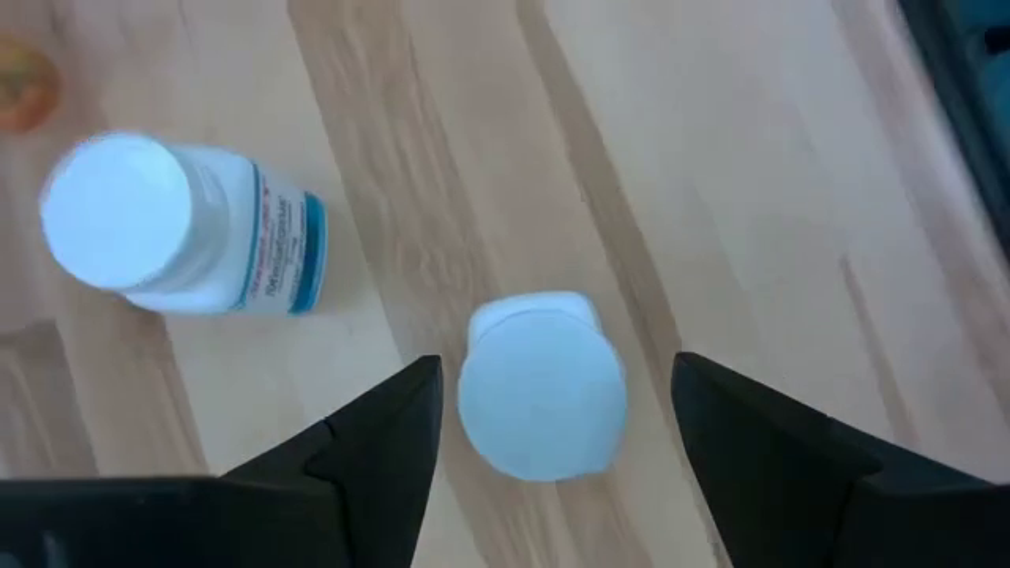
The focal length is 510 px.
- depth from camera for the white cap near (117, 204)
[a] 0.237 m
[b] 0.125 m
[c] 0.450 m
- b
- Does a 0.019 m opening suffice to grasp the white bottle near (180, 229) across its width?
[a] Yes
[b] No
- b
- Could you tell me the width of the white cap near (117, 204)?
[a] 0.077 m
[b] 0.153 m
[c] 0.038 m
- c
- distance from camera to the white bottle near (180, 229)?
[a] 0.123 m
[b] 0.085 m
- a
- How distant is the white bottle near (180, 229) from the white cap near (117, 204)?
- 0.018 m
